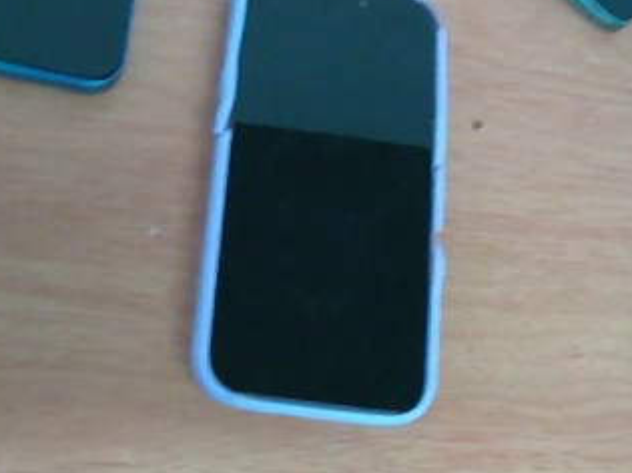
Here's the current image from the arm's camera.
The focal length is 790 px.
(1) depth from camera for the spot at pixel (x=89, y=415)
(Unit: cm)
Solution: The spot at pixel (x=89, y=415) sits about 21.6 cm away.
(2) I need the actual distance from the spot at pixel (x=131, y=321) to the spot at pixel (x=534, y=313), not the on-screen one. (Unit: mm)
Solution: Roughly 140 mm.
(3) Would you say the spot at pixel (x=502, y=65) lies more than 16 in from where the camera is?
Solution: No.
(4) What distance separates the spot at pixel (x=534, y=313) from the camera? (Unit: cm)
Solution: About 28.1 cm.
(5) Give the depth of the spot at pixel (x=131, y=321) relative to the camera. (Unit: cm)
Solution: Its depth is about 22.8 cm.
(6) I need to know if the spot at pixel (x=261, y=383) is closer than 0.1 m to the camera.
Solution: No.
